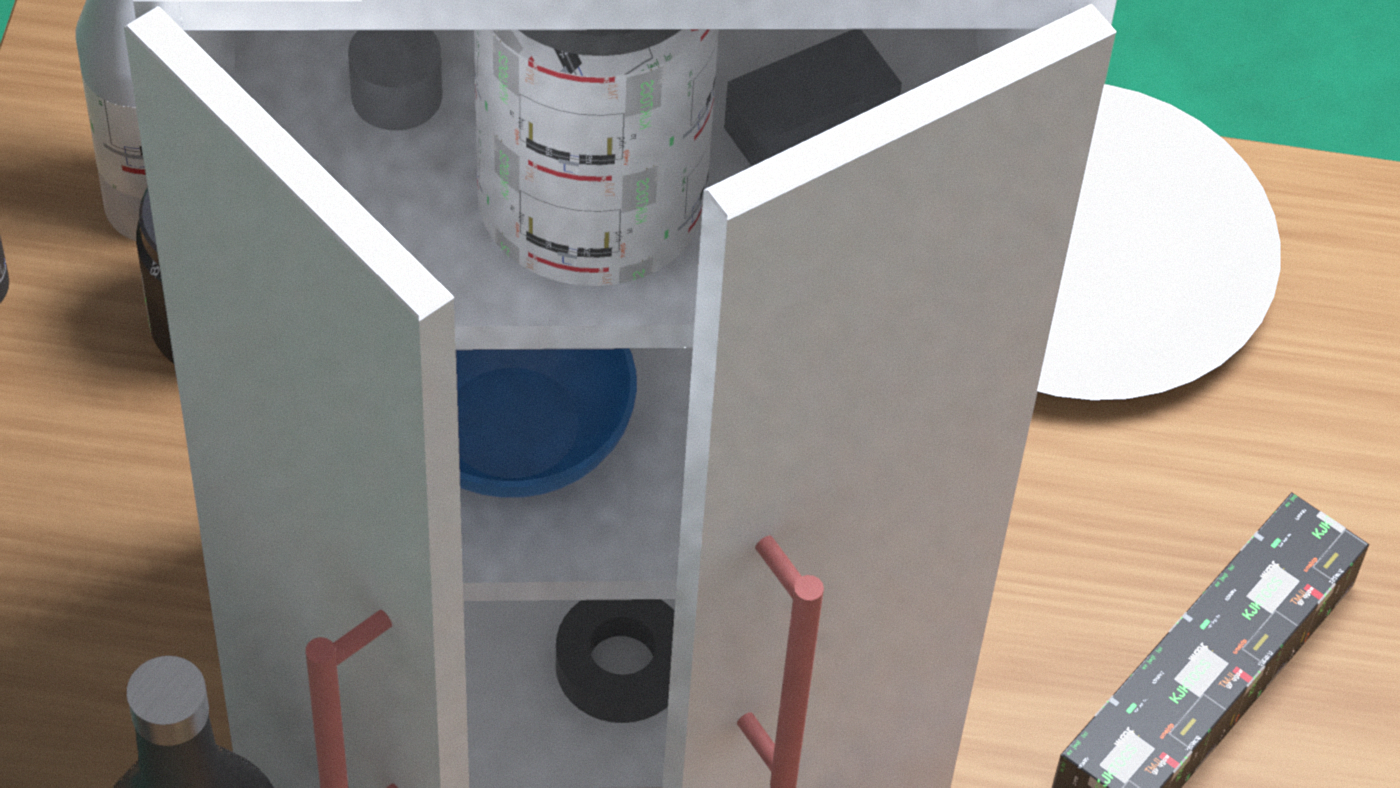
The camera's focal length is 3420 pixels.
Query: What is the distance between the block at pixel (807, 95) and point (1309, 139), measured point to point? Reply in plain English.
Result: Approximately 1.40 metres.
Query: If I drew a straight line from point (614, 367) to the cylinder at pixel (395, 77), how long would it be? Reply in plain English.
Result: About 0.21 metres apart.
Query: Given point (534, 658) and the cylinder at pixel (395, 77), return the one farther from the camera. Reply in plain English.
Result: That would be point (534, 658).
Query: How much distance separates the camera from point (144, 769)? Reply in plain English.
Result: It's 1.35 metres away.
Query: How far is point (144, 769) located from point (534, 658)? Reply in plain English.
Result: Around 0.34 metres, point to point.
